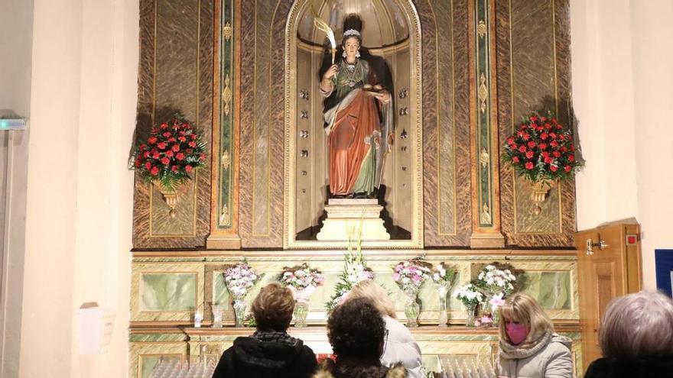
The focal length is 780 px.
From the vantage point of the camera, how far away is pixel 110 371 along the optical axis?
27.1 ft

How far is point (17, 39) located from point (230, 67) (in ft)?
9.78

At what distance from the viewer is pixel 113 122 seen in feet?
28.0

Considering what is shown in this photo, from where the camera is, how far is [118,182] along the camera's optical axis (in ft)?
28.0

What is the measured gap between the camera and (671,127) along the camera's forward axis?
6176mm

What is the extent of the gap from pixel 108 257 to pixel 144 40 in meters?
2.63

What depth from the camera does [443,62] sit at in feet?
30.1

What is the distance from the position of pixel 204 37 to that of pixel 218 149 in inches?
53.7

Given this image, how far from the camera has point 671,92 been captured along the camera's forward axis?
6.17 meters

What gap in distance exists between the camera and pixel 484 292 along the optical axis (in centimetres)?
853

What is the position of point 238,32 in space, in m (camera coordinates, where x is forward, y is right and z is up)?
(9.23, -1.17, 1.86)

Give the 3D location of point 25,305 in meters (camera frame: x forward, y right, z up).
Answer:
(6.43, -2.57, -0.96)

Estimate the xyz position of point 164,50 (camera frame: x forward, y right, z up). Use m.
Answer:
(9.18, -2.03, 1.64)

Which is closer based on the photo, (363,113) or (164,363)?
(164,363)

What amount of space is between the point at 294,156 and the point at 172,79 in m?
1.69

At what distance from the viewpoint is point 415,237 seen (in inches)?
351

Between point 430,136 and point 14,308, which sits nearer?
point 14,308

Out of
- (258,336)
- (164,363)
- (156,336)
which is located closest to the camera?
(258,336)

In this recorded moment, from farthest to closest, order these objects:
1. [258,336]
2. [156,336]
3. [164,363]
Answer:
[156,336], [164,363], [258,336]

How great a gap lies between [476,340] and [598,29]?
367 centimetres

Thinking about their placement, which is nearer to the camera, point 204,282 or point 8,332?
point 8,332

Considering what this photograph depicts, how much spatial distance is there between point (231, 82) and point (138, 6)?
144 cm

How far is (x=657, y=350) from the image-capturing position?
270 cm
